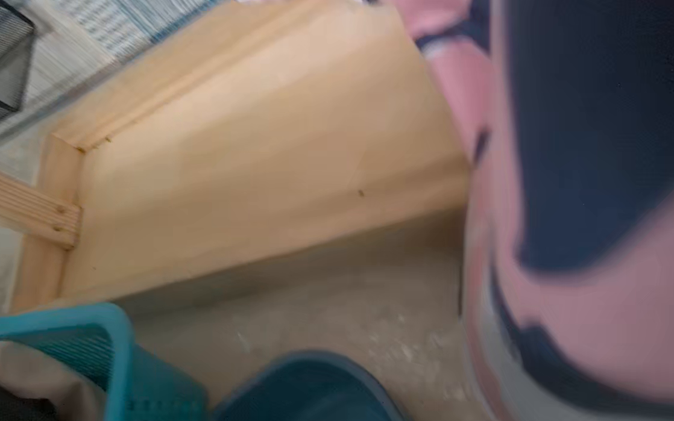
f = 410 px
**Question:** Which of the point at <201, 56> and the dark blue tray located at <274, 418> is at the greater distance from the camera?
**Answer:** The point at <201, 56> is farther.

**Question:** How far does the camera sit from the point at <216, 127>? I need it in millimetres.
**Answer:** Estimated at 386 mm.

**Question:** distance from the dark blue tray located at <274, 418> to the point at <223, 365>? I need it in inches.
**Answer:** That's roughly 3.1 in.

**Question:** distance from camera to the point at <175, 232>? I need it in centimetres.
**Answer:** I'd say 36.2 cm.

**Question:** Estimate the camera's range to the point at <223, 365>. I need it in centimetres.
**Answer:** The camera is 29.1 cm from the point at <223, 365>.

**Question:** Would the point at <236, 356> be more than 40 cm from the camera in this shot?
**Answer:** No

